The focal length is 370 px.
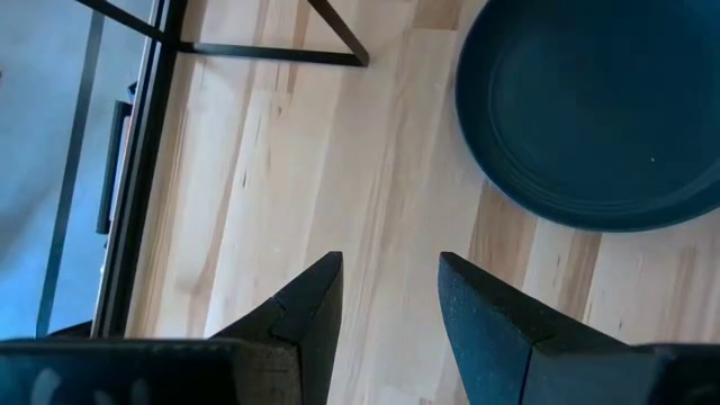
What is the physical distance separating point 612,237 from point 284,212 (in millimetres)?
263

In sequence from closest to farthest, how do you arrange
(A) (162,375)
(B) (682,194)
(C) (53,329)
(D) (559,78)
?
(A) (162,375), (B) (682,194), (D) (559,78), (C) (53,329)

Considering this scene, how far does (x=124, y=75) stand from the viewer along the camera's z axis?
152.1 centimetres

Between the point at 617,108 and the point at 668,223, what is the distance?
85 mm

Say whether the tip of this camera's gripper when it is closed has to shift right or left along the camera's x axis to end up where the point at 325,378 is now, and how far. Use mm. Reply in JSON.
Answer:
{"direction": "left", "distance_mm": 18}

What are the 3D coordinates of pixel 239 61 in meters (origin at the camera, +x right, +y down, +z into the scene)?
(-0.120, -0.140, 0.351)

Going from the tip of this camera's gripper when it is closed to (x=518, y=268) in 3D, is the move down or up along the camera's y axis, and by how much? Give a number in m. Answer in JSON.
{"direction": "down", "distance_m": 0.029}

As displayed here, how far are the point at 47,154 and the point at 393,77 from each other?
196.3 centimetres

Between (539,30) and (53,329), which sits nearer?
(539,30)

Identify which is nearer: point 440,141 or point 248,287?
point 440,141

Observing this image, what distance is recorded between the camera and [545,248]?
0.893ft

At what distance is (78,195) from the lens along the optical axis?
1.57 meters

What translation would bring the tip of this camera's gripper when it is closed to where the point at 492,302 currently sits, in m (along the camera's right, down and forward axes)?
(0.016, 0.001, -0.036)

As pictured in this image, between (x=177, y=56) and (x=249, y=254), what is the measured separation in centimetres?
21.8

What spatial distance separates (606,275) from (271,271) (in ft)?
0.89

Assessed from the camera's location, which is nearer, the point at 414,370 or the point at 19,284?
the point at 414,370

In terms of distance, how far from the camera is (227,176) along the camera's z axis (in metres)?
0.35

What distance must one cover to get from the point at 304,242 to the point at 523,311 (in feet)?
0.89

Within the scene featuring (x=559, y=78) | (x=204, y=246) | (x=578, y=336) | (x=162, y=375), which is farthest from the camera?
(x=204, y=246)

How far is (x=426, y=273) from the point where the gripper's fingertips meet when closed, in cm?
19.5

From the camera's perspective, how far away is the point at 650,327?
0.25 m

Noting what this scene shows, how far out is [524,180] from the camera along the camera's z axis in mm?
263

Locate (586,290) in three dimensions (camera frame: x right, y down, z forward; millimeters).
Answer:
(164, 62, 264)

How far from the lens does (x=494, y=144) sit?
26.9cm

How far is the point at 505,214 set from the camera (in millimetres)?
281

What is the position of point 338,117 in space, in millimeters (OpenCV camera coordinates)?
(-22, -77, 322)

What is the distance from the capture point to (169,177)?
37.1 centimetres
